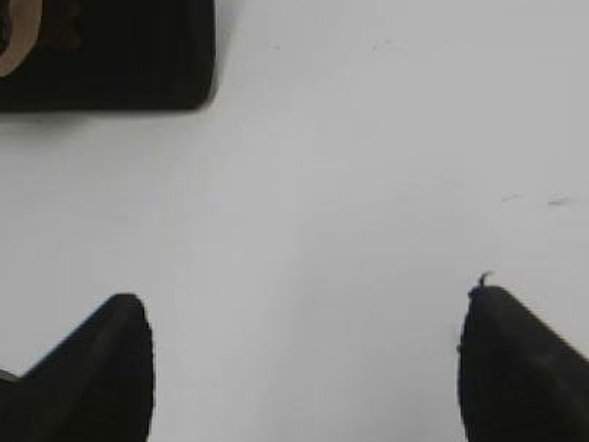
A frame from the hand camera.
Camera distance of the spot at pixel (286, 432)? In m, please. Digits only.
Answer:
0.329
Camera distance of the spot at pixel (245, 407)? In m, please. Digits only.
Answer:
0.334
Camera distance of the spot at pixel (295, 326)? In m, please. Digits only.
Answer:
0.354
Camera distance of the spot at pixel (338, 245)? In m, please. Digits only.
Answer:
0.377
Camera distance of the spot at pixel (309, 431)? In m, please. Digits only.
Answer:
0.329
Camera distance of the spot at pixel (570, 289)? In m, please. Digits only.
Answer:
0.368
